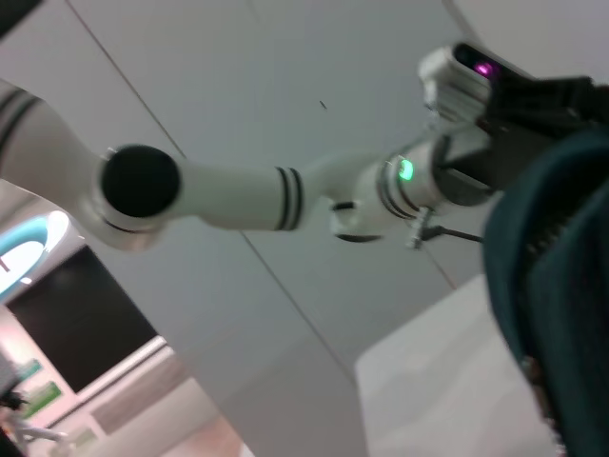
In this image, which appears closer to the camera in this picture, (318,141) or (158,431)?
(318,141)

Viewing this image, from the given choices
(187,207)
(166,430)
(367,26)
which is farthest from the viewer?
(166,430)

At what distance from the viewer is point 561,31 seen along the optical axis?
960mm

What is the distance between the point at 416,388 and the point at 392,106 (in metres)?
0.94

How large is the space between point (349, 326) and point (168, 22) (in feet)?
2.89

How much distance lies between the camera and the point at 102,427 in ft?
13.46

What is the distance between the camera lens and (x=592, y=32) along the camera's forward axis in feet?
2.88

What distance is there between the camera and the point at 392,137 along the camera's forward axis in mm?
1398

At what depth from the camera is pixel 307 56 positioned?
1392mm

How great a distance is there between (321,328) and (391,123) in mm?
553

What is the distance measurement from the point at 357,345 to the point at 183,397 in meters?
2.49

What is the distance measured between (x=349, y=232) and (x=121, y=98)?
1.15 m

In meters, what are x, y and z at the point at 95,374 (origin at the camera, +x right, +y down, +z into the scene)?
(-1.693, 1.136, 4.575)

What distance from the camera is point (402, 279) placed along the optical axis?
1.46 meters

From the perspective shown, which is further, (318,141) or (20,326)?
(20,326)

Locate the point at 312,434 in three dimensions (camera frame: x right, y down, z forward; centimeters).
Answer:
(0.5, 56.2, 159.4)

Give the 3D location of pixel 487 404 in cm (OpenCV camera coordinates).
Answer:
(14.3, 14.0, 46.9)

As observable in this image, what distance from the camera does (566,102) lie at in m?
0.22

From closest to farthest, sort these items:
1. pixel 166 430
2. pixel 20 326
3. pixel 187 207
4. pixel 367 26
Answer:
1. pixel 187 207
2. pixel 367 26
3. pixel 166 430
4. pixel 20 326

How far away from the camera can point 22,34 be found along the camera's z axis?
1.46 metres

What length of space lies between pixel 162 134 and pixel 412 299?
2.489ft

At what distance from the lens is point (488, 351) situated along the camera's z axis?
547 mm

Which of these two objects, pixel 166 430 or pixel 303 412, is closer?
pixel 303 412
